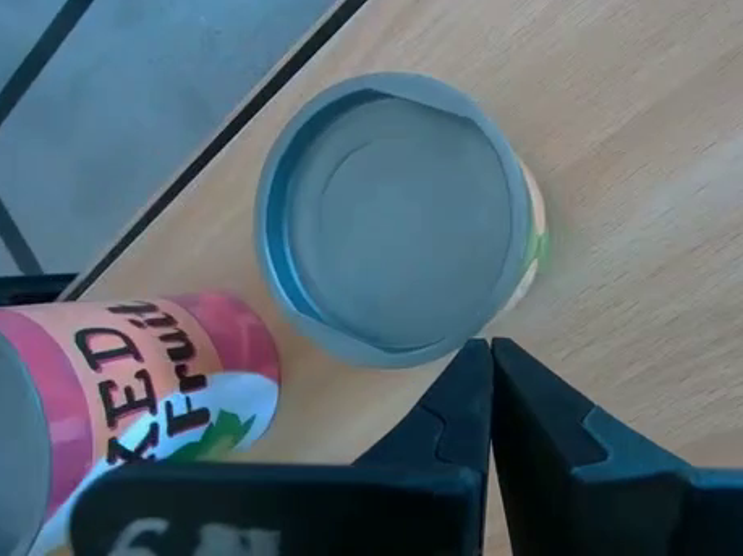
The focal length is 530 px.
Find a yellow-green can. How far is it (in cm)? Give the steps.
Pixel: (392, 217)
Edge pixels: (299, 112), (483, 329)
Apparent span = sqrt((483 - 299)**2 + (329 - 112)**2) = 285 px
Real span ~ 6.6 cm
Depth = focal length * real span / apparent span = 530 * 6.6 / 285 = 12.3 cm
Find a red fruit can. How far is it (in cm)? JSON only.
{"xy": [133, 377], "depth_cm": 13.6}
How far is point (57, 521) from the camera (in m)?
0.119
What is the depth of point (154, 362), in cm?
14.4
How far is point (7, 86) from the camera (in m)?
1.560
